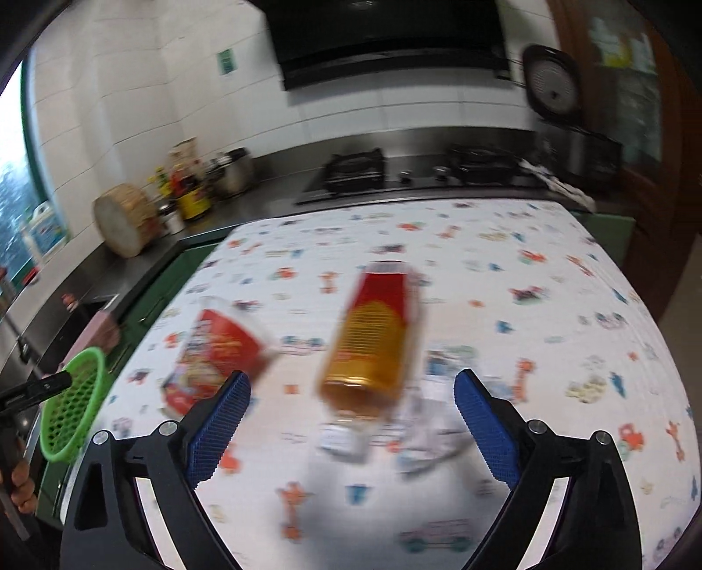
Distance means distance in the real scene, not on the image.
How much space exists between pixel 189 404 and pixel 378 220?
43.4 cm

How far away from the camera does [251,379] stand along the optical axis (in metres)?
0.27

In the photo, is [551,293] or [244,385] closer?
[244,385]

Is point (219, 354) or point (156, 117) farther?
point (156, 117)

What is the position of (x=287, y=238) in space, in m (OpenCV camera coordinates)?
(-0.125, -0.119, 0.520)

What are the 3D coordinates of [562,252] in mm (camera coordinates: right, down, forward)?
(329, -71, 319)

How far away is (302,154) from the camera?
104.7 cm

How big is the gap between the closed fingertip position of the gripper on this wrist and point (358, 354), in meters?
0.06

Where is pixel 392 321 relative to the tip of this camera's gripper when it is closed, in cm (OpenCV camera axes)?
(3.2, -1.8, 8.0)

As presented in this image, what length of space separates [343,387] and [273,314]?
196 mm

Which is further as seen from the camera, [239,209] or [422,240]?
[239,209]

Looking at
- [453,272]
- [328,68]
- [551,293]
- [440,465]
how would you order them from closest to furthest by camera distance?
[440,465] < [551,293] < [453,272] < [328,68]

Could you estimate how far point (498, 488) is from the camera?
139 millimetres

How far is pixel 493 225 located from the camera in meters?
0.41

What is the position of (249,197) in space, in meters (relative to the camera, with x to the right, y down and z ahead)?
(-0.389, -0.392, 0.947)

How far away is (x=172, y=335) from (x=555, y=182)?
94.8cm

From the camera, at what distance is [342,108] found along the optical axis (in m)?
0.90

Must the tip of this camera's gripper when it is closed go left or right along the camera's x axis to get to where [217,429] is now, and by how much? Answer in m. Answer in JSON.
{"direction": "left", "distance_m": 0.046}

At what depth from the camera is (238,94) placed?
87.2cm

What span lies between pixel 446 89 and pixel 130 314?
135.2 centimetres

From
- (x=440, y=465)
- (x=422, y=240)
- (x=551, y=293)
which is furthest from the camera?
(x=422, y=240)

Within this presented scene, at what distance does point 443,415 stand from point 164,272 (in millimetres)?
897

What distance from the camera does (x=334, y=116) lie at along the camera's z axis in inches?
36.67

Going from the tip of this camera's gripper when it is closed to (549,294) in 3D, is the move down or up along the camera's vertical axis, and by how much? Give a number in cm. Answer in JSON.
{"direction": "up", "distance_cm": 4.1}

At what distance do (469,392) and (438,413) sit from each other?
0.228 feet

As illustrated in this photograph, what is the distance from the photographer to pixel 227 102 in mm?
895

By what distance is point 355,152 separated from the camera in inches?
39.91
